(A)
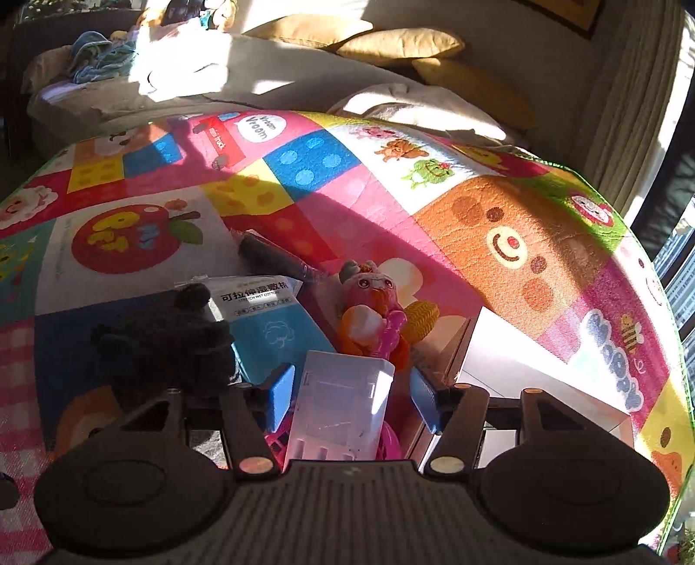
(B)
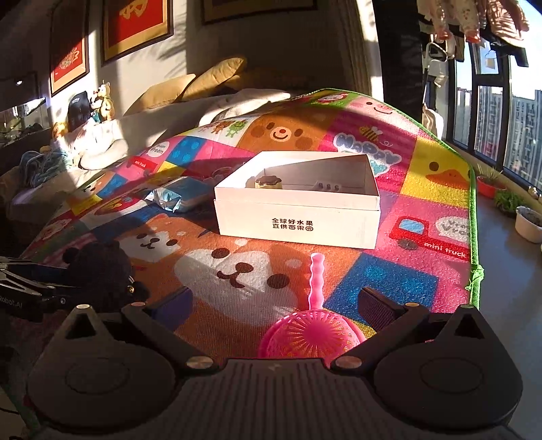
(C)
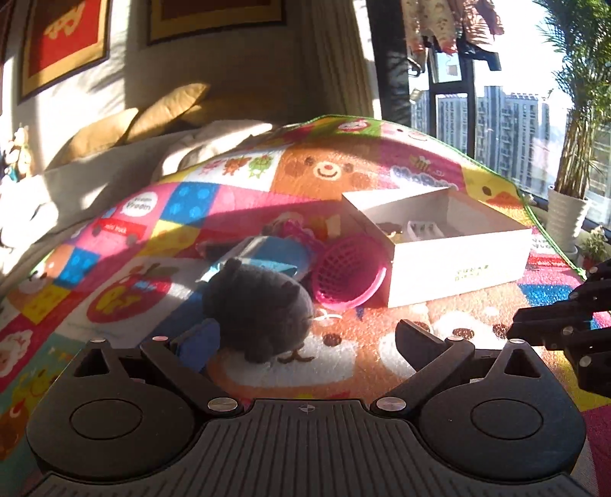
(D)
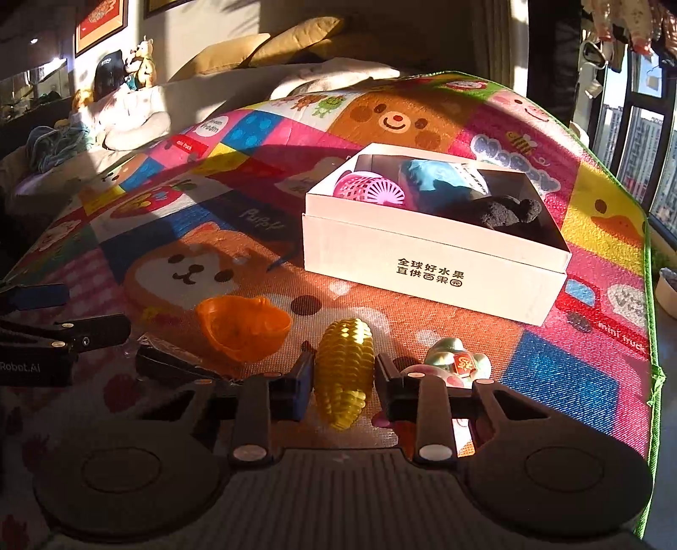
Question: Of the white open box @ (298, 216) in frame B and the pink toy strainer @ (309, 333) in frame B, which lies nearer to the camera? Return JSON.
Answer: {"value": "pink toy strainer"}

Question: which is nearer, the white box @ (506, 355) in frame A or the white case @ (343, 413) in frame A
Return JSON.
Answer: {"value": "white case"}

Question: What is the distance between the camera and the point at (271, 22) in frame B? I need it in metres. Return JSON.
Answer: {"value_m": 1.074}

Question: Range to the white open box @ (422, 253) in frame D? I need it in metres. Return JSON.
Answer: {"value_m": 0.213}

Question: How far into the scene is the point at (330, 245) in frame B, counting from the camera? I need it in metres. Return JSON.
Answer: {"value_m": 0.297}

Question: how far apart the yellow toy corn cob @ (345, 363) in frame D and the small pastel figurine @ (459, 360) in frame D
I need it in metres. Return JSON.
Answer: {"value_m": 0.065}

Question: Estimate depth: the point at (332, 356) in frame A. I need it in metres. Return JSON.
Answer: {"value_m": 0.169}

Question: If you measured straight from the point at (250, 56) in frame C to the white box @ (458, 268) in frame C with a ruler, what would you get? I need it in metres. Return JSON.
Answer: {"value_m": 1.317}

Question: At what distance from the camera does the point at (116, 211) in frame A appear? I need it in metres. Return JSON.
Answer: {"value_m": 0.284}

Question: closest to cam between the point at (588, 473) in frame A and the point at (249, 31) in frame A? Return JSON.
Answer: {"value": "point at (588, 473) in frame A"}

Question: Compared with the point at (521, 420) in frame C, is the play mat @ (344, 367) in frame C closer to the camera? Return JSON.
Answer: {"value": false}

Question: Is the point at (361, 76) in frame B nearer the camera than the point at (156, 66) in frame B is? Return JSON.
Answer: {"value": true}

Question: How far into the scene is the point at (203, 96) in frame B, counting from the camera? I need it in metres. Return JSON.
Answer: {"value_m": 1.179}

